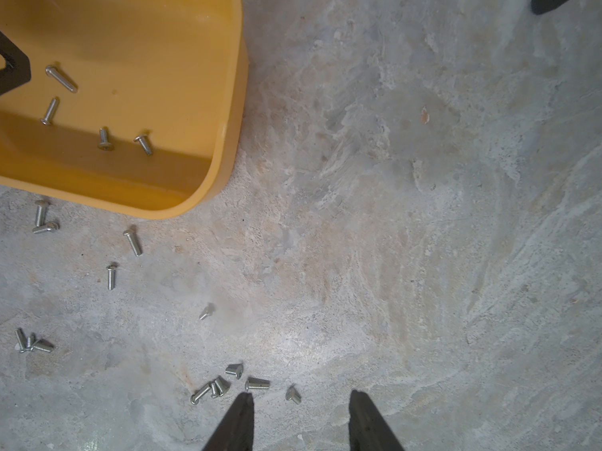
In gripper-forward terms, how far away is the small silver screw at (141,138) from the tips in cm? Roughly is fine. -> ~19 centimetres
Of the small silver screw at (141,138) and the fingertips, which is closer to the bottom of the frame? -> the fingertips
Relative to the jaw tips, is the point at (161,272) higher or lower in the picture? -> higher
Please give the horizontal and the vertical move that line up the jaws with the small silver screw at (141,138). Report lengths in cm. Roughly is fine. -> left by 14 centimetres, up by 7 centimetres
